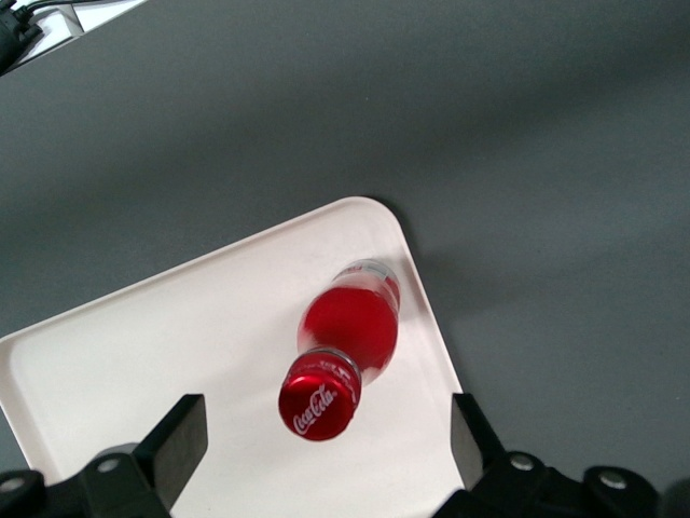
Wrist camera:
The point at (x=589, y=234) is less than 40 centimetres from camera, true? (yes/no) yes
How far off is the point at (x=404, y=55) from whoever took this picture in cm? 30 centimetres
Find the depth of the point at (x=345, y=455). Give it in cm. 34 centimetres
The point at (x=70, y=391) and the point at (x=312, y=275): distance in cm? 24 centimetres
